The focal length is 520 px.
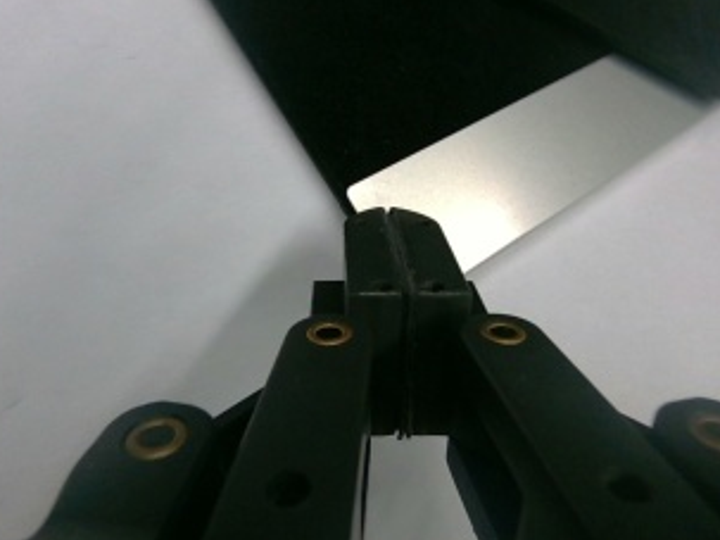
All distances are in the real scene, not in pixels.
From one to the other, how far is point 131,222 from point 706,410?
99 millimetres

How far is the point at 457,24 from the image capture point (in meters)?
0.139

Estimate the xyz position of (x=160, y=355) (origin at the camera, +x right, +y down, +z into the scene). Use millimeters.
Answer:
(-37, 16, 96)

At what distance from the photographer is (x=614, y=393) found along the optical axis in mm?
121

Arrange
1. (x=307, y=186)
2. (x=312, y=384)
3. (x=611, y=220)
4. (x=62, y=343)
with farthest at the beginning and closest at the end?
(x=611, y=220)
(x=307, y=186)
(x=62, y=343)
(x=312, y=384)

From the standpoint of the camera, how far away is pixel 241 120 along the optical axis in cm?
11.5

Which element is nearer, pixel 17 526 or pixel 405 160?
pixel 17 526

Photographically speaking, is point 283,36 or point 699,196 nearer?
point 283,36

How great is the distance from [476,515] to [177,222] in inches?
3.00

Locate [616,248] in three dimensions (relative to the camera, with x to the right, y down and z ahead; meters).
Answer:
(0.067, -0.006, 0.134)

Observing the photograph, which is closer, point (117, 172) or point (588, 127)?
point (117, 172)

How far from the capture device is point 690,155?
0.500ft

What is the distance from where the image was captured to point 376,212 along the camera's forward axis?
103mm

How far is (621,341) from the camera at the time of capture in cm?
12.6

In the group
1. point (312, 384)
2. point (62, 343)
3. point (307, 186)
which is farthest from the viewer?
point (307, 186)

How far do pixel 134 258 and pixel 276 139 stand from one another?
4.0cm

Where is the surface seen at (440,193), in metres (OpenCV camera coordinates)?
(0.019, -0.018, 0.124)

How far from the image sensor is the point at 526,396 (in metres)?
0.061

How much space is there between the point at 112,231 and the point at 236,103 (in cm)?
3.9

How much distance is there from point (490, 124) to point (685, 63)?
7.9cm

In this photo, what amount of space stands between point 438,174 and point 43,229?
0.279 feet

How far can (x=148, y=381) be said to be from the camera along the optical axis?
9.4 centimetres

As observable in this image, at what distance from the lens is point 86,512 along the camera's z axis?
1.90 inches
